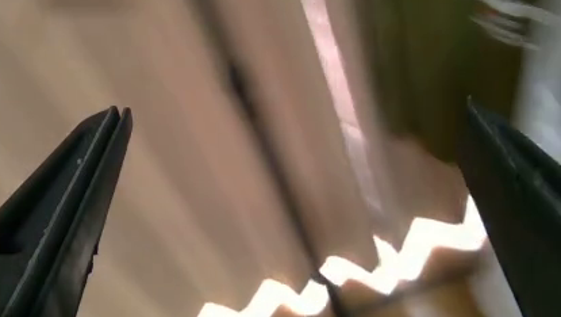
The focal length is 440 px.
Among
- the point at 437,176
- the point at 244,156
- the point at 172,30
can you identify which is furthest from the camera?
the point at 437,176

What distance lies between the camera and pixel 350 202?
1.06m

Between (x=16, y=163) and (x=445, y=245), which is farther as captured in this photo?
(x=445, y=245)

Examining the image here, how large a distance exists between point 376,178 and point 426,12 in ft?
1.40

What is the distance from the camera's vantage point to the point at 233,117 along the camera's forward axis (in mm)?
846

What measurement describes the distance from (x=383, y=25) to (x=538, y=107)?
0.28 m

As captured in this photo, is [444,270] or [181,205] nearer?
[181,205]

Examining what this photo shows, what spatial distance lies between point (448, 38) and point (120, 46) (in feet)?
1.76

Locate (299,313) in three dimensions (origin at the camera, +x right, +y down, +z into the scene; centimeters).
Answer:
(4.8, 43.1, 125.7)

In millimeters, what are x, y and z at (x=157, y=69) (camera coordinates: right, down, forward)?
(-223, -160, 772)

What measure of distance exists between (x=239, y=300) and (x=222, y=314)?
0.242ft

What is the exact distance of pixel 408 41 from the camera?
76.0 cm

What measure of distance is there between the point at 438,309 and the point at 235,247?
0.54 m

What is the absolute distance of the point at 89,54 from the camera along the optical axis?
70.6 cm

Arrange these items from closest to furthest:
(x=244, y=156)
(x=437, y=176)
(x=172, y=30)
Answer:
(x=172, y=30)
(x=244, y=156)
(x=437, y=176)

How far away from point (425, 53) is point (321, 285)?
0.77 m

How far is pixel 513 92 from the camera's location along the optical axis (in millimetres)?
693

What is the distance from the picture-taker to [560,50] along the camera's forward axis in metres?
0.60

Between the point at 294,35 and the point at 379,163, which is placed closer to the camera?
the point at 294,35

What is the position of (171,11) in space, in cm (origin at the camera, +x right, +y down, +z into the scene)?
(-17.9, -23.9, 69.3)

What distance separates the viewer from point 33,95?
2.450 feet

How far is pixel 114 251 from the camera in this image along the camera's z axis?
99.1cm

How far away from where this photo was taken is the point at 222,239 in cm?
106.0
